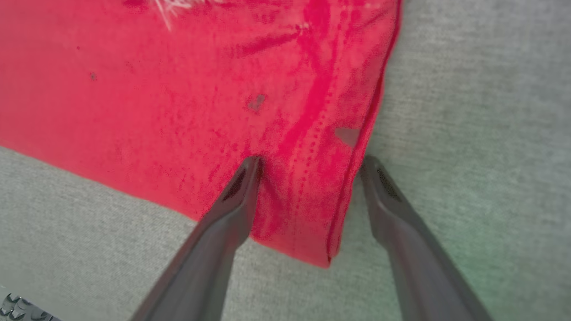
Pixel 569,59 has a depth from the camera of 69 mm.
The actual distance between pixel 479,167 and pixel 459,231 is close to 22 mm.
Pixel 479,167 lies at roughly 81 mm from the camera.
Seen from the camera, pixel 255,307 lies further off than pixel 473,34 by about 40 mm.
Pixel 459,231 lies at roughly 86 mm from the camera.
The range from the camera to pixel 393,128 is 87 mm.
